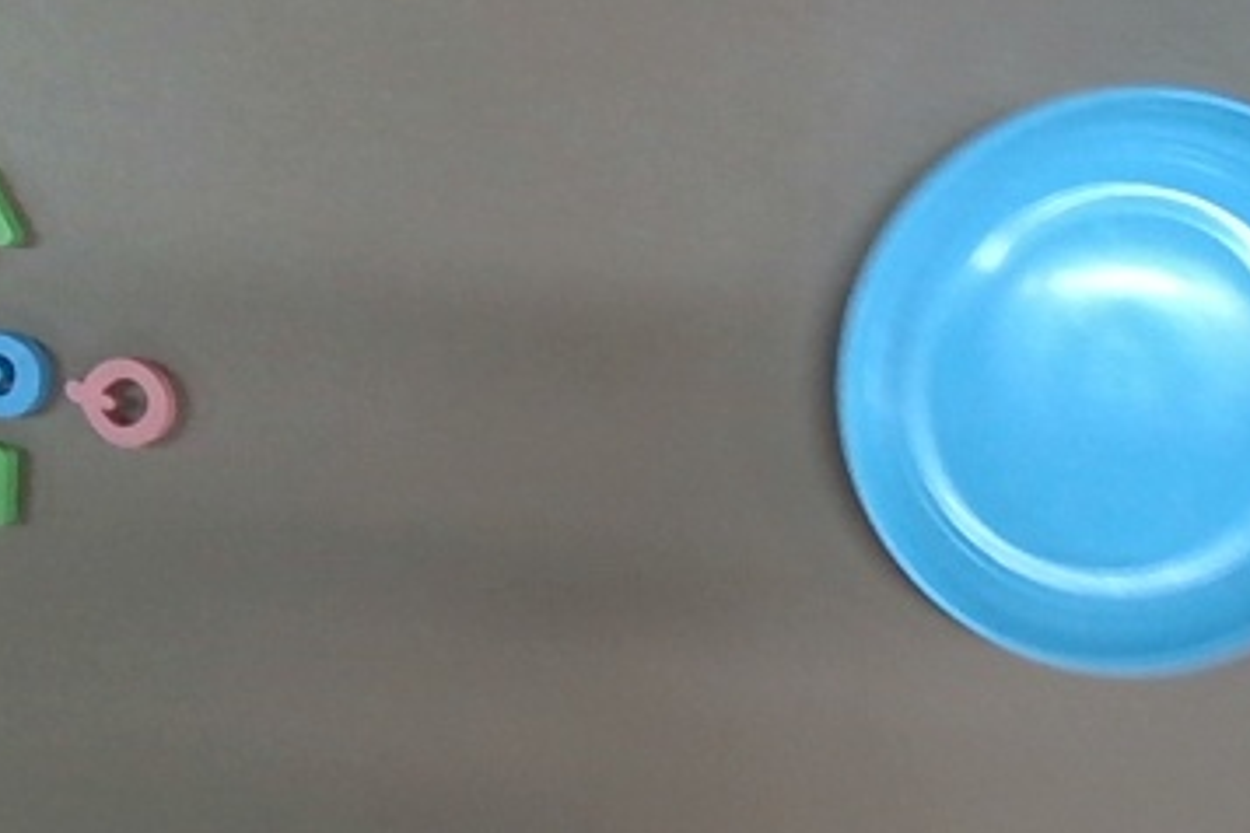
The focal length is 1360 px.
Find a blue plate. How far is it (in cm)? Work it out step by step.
Location: (1139, 348)
Edge pixels: (1137, 89), (1137, 673)
Size in pixels = 673 - 89 = 584 px
Actual size ≈ 20.0 cm
Depth = focal length × actual size / size in pixels = 1360 × 20.0 / 584 = 46.6 cm
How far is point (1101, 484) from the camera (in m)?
0.482
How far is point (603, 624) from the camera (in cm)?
51.0
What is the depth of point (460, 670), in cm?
51.7
